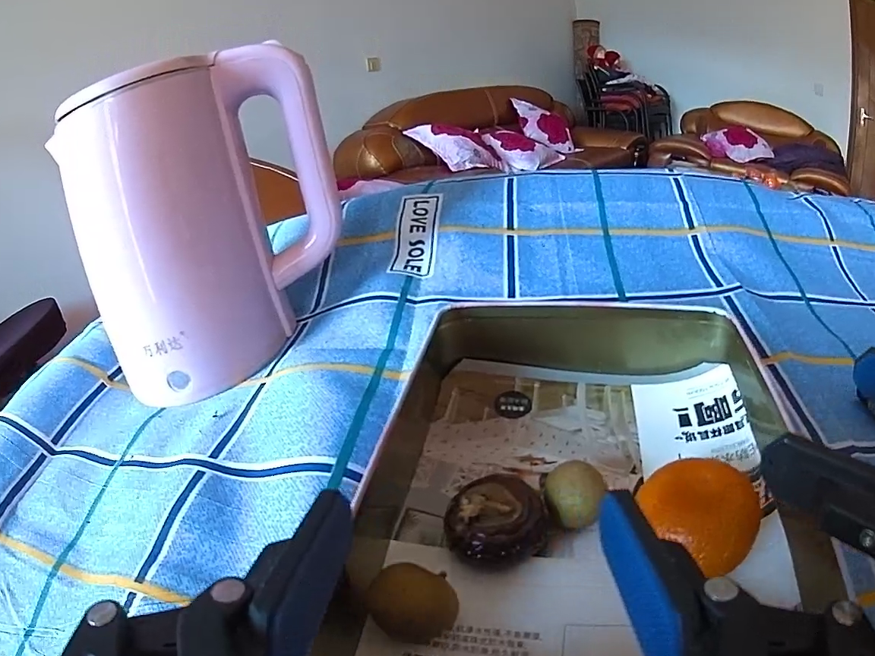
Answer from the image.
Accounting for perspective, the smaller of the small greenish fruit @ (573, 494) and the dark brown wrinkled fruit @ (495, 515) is the small greenish fruit.
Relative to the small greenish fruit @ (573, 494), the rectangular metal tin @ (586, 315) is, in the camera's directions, 0.020 m to the right, 0.072 m up and 0.063 m forward.
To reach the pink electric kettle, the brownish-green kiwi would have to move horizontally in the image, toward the left.
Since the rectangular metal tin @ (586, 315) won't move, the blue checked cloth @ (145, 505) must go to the right in the image to meet it.
